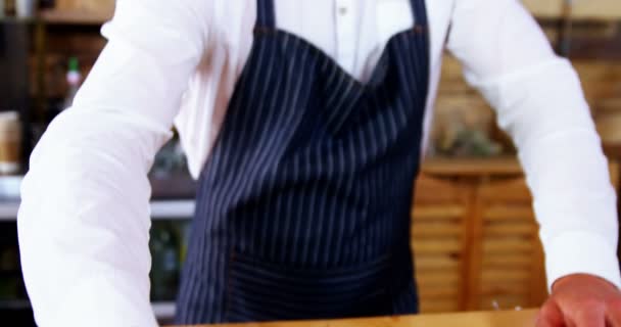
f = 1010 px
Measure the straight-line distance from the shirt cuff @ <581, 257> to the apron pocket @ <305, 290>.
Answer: 0.45 m
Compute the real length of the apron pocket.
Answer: 0.26 m
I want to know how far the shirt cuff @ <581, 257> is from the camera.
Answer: 1.48 m
